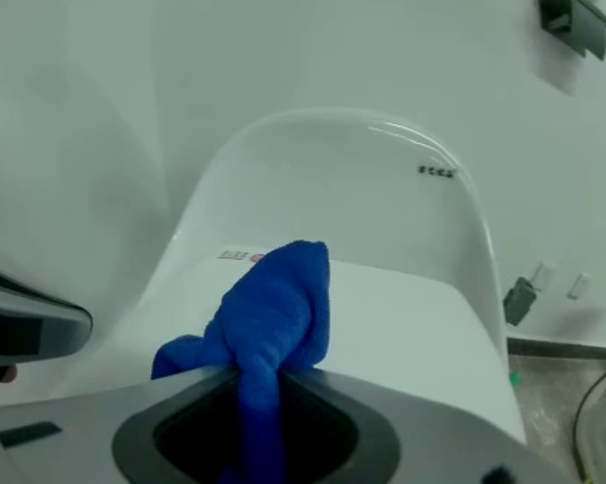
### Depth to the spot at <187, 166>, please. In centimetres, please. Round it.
around 59 cm

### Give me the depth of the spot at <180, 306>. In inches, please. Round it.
around 7 in

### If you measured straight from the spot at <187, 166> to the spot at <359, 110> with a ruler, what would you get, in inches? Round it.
around 20 in

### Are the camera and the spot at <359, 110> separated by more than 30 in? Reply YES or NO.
NO

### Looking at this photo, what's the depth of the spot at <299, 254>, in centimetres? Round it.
around 12 cm

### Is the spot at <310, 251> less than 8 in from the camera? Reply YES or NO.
YES

